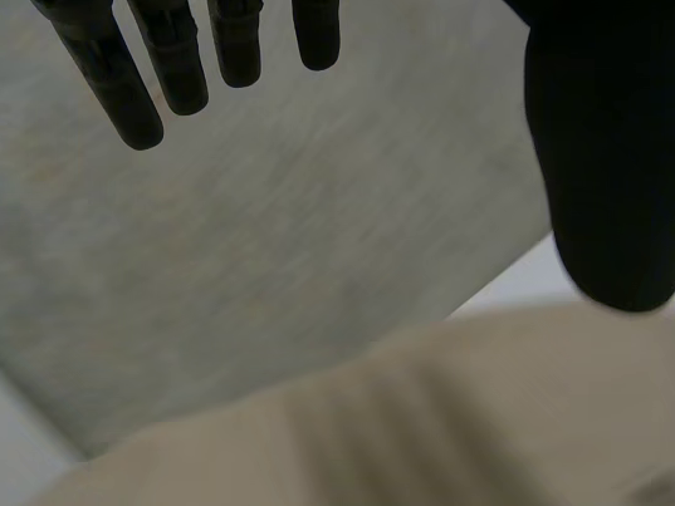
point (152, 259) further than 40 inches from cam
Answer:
No.
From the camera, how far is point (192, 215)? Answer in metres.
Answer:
0.545
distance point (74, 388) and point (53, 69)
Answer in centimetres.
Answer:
34.6
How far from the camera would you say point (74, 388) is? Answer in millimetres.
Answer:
544
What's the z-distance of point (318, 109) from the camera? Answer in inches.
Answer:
21.9
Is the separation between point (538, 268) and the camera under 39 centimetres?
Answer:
No.
